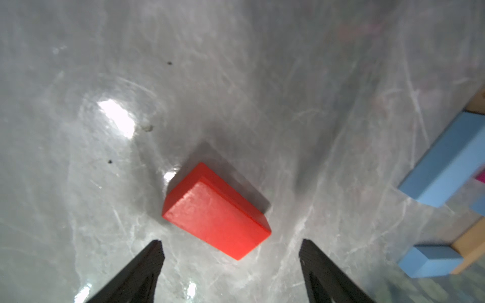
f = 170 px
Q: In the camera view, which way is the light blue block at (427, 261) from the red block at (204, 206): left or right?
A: right
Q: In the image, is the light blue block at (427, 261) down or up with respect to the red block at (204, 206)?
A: down
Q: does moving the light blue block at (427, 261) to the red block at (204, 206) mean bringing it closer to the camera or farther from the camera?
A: closer
